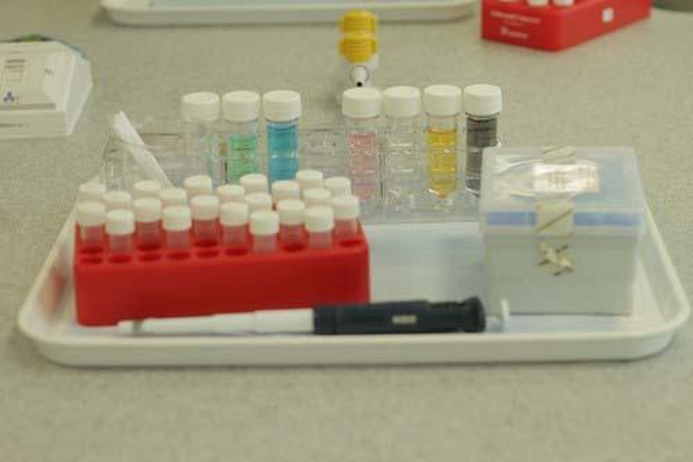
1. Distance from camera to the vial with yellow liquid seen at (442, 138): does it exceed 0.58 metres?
Yes.
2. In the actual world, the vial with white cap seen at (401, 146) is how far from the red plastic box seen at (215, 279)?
0.21 metres.
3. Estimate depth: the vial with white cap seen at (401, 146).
1.32 metres.
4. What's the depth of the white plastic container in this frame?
1.14 metres.
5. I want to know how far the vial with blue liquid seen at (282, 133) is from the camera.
1.31 metres.
